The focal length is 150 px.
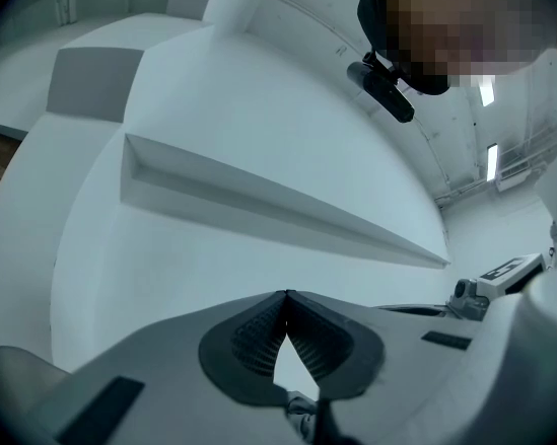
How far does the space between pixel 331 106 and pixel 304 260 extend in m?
1.071

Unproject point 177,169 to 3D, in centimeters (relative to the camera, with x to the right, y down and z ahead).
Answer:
(-33.2, -17.0, 43.4)

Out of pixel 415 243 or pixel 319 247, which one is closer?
pixel 319 247

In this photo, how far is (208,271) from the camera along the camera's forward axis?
1.452ft

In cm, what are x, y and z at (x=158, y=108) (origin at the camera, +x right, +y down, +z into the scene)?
(-36.3, -33.8, 32.7)

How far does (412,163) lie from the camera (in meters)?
2.059

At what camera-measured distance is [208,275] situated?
0.439m

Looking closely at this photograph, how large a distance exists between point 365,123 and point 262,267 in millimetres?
1659

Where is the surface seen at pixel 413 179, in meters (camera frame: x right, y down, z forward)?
(1.926, -0.599, 1.710)

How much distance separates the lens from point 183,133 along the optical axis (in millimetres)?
352

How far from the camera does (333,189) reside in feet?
1.959

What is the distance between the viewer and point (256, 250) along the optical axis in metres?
0.534

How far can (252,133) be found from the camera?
47.0 centimetres

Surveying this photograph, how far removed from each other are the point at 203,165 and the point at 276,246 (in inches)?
14.69

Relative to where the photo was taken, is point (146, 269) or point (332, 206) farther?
point (332, 206)

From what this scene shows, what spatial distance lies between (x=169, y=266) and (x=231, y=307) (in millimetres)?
433

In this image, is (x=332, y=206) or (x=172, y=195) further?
(x=332, y=206)

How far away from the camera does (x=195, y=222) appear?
1.510ft

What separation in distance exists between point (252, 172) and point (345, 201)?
413mm

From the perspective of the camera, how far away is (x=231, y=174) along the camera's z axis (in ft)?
1.459

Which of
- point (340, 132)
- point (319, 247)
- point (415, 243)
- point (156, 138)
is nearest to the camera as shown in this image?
point (156, 138)

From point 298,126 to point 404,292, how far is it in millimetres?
1455

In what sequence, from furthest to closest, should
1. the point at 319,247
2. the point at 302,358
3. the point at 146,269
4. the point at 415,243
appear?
the point at 415,243 → the point at 319,247 → the point at 146,269 → the point at 302,358
